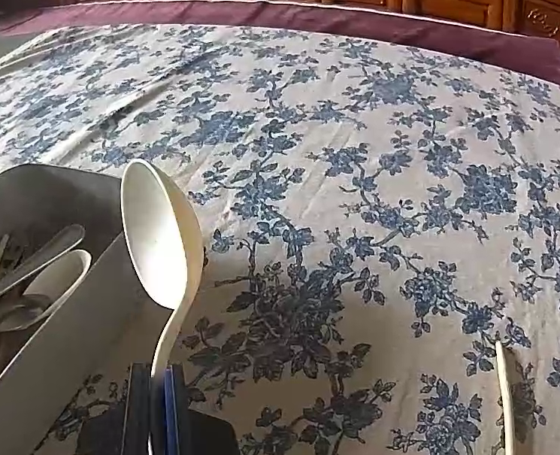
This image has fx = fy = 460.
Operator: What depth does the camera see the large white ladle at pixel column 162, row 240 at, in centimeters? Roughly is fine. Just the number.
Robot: 16
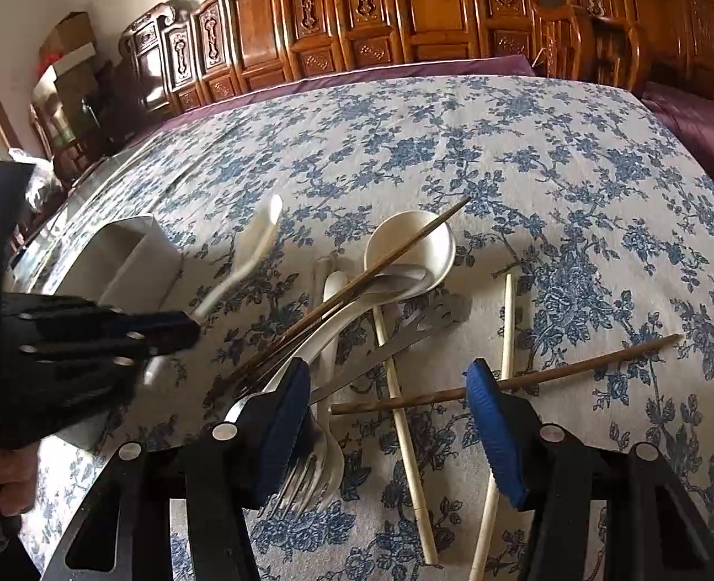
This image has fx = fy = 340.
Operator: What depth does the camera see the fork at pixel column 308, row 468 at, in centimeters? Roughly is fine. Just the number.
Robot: 15
